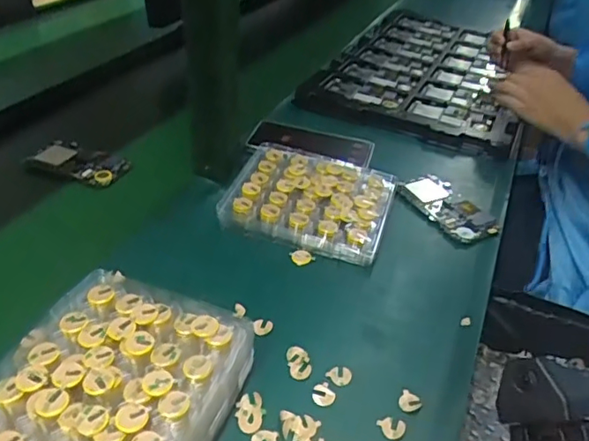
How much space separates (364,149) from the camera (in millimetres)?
725

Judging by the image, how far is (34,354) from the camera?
14.69 inches

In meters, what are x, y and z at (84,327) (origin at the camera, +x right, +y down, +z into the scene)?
(-0.153, 0.078, 0.391)

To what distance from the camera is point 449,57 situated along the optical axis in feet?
3.378

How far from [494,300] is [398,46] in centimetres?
53.8

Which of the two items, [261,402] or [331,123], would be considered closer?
[261,402]

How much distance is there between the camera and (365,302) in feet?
1.661

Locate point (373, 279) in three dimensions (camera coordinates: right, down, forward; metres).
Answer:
(0.078, 0.058, 0.530)

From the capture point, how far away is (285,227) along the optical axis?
555 millimetres

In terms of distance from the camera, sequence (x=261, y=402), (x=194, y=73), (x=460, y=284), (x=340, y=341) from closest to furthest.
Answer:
(x=261, y=402), (x=340, y=341), (x=460, y=284), (x=194, y=73)

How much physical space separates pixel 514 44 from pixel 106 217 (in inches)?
28.19

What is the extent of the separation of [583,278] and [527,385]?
61.5 centimetres

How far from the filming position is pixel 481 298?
1.691 ft

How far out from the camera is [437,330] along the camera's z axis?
19.26 inches

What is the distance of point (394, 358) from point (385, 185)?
0.227 m

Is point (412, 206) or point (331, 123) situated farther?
point (331, 123)

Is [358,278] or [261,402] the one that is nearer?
[261,402]

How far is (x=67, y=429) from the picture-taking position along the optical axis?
0.329 meters

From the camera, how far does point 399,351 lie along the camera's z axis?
467 millimetres

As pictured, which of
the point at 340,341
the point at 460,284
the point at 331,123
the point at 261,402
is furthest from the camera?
the point at 331,123

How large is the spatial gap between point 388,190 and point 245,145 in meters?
0.189

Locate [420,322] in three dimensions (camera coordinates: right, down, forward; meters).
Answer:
(0.116, 0.094, 0.495)

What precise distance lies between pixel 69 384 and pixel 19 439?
0.041 metres
